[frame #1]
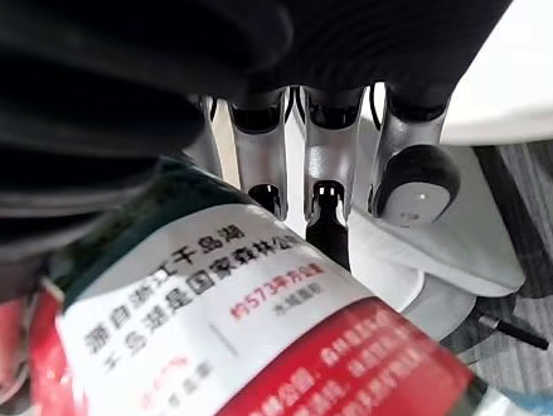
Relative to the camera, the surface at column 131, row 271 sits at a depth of 67 millimetres.
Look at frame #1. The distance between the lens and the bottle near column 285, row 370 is 53 millimetres.
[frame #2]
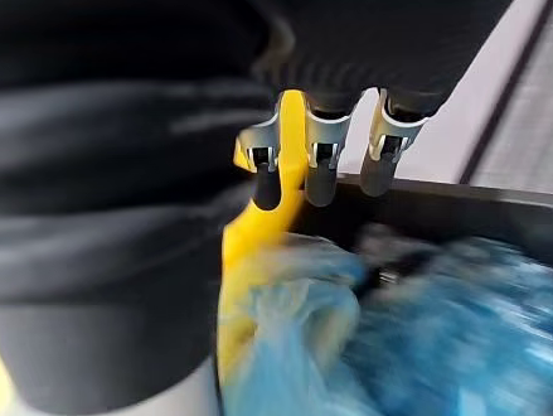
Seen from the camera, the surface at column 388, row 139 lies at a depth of 136 millimetres.
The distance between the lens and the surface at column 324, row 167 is 155 millimetres.
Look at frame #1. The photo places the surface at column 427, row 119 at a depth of 101 millimetres.
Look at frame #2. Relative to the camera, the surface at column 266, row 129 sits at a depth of 134 millimetres.
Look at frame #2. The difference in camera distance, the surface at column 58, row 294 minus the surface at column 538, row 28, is -689 millimetres.
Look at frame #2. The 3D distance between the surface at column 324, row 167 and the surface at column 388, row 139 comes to 29 millimetres.
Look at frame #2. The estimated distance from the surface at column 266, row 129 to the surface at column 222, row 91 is 80 millimetres.
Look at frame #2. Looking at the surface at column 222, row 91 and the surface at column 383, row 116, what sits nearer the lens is the surface at column 222, row 91.
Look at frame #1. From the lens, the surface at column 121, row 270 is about 68 millimetres away.
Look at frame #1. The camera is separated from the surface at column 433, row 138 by 107 millimetres.
